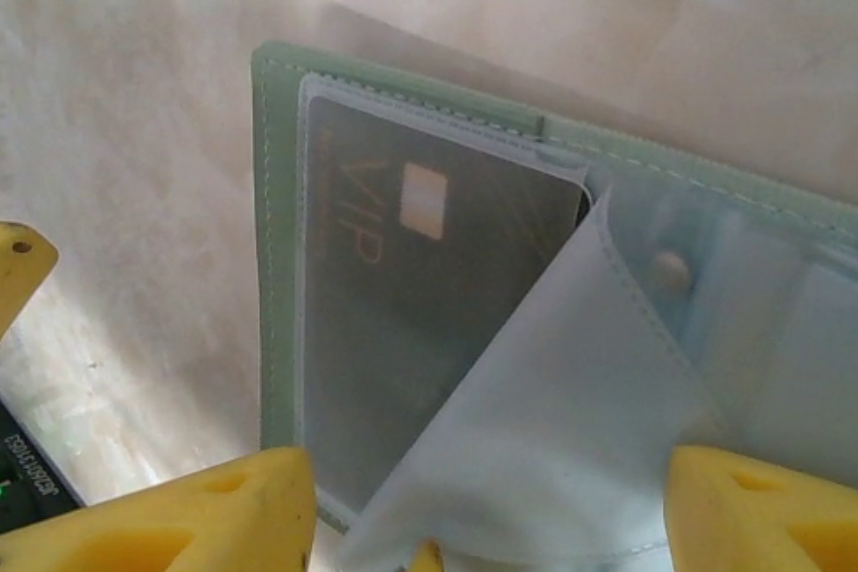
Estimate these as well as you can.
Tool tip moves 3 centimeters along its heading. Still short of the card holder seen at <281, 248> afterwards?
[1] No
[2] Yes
[2] Yes
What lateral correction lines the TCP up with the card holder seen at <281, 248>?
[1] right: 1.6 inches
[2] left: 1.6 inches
[2] left: 1.6 inches
